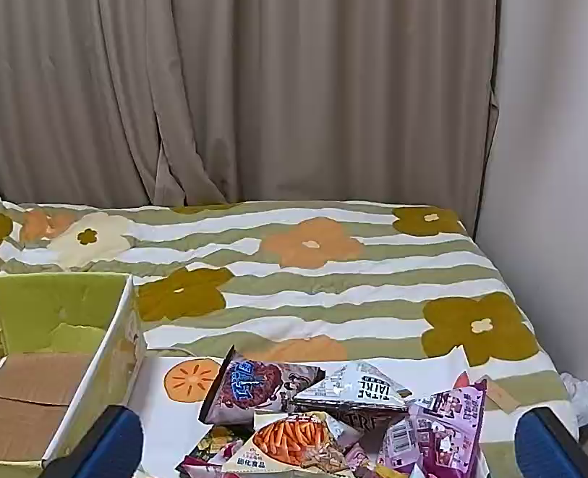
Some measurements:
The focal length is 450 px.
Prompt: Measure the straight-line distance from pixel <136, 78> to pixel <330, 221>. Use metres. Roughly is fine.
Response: about 0.85 m

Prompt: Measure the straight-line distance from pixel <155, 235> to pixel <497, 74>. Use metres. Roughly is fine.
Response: about 1.30 m

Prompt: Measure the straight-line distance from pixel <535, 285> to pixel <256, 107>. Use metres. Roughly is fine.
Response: about 1.11 m

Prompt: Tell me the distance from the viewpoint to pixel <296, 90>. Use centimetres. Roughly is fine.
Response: about 151 cm

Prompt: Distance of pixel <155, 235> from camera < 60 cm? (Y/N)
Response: N

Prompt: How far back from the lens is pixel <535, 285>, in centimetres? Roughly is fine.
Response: about 116 cm

